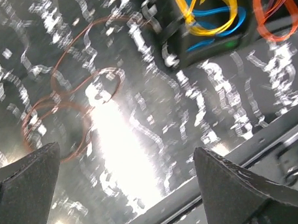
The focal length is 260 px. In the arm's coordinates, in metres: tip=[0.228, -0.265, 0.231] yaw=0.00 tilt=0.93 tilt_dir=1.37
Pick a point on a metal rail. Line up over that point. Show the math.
Metal rail: pixel (235, 156)
Spot straight below the gripper: (91, 137)
Error right in the image ≈ 0.240 m
Error up in the image ≈ -0.033 m
Image right, in the arm's axes = (cos(yaw), sin(yaw)) = (cos(0.00), sin(0.00)) = (1.000, 0.000)
Image up, in the arm's axes = (-sin(yaw), cos(yaw)) = (0.000, 1.000)
Move = error right × image right + error up × image up = 0.240 × (1.000, 0.000) + (-0.033) × (0.000, 1.000) = (0.240, -0.033) m
Goal = tip + move = (0.228, -0.265) + (0.240, -0.033) = (0.468, -0.298) m
Distance to move = √(0.240² + (-0.033)²) = 0.242 m
Already lined up (within 0.02 m)? 0.242 ≥ 0.02, so no
